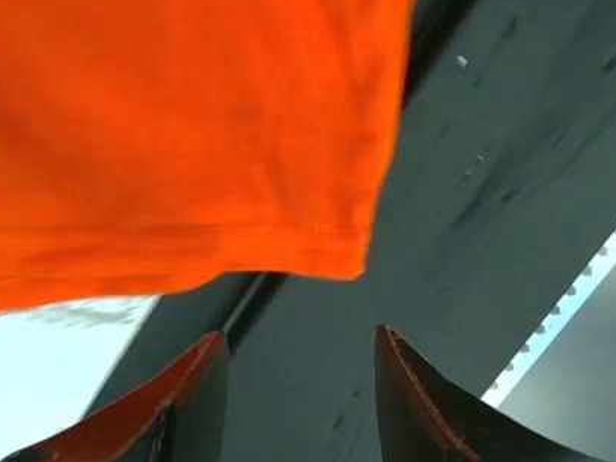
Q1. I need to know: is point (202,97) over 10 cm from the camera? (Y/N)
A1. Y.

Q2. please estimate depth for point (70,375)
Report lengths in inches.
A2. That's 8.5 in.

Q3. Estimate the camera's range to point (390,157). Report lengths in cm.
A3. The camera is 21.7 cm from point (390,157).

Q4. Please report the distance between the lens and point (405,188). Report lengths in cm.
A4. Point (405,188) sits about 22.2 cm away.

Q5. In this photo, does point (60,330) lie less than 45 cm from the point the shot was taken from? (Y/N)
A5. Y.

